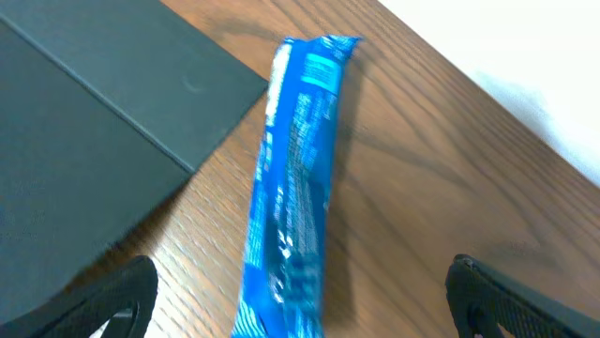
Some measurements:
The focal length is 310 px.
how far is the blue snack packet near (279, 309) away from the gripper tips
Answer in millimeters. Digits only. 66
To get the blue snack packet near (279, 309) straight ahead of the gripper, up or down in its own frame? down
